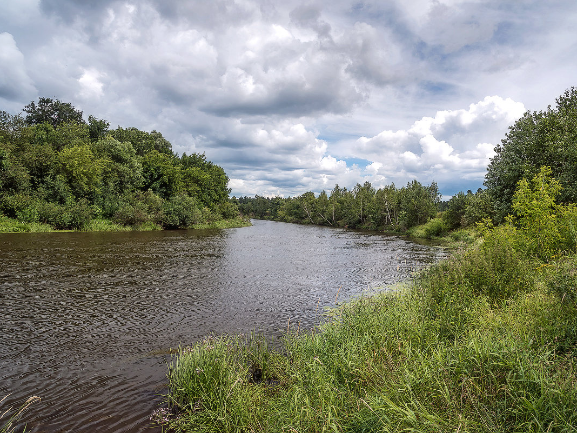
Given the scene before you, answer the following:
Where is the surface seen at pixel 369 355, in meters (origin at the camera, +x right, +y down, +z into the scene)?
(1.34, 2.29, 4.62)

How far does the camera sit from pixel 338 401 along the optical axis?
366 cm

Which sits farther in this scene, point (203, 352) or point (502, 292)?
point (502, 292)

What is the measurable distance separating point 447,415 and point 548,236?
381 inches

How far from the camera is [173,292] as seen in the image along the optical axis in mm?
11255

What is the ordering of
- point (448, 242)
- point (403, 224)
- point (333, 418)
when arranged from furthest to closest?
point (403, 224), point (448, 242), point (333, 418)

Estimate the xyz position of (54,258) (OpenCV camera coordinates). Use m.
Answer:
(-12.81, 2.32, 16.17)

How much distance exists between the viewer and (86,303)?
9.64m

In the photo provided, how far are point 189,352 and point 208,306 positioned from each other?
4.44 metres

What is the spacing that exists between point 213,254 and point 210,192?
148ft

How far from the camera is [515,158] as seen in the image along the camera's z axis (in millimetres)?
24239

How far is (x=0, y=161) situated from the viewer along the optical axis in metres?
27.1

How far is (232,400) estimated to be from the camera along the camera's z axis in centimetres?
403

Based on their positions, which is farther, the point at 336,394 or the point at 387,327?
the point at 387,327

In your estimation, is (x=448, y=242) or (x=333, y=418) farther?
(x=448, y=242)

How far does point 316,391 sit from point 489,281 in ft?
18.3

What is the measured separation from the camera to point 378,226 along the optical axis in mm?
69067

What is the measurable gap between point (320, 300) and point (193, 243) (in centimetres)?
1998

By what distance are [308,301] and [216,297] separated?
3.49 meters

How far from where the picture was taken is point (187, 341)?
7.05 metres

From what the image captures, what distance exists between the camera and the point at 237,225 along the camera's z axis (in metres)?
66.4

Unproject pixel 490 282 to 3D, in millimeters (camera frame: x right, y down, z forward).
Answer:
(5083, 1666, 6934)

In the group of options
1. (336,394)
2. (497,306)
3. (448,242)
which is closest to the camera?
(336,394)
